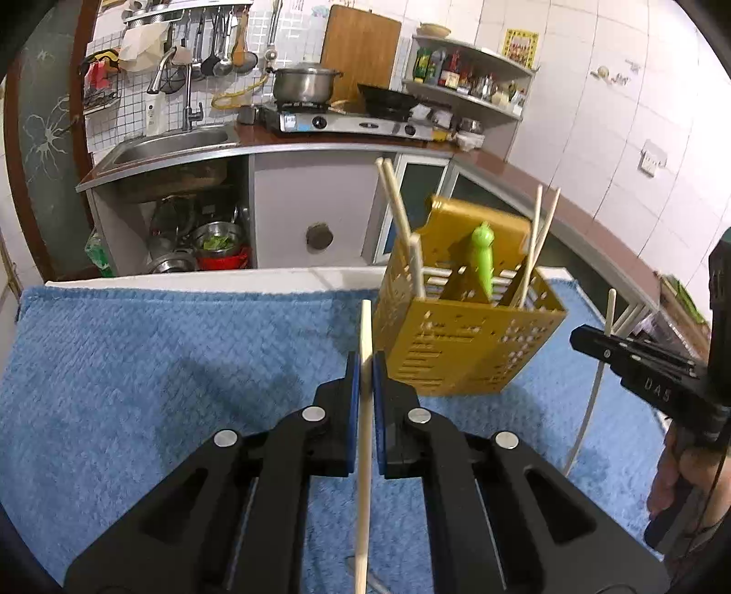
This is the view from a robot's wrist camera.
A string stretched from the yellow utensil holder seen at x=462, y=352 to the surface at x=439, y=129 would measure 55.1 inches.
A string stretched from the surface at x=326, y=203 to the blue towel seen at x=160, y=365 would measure 38.8 inches.
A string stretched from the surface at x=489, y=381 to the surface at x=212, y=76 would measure 56.3 inches.
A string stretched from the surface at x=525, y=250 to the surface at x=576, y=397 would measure 8.9 inches.
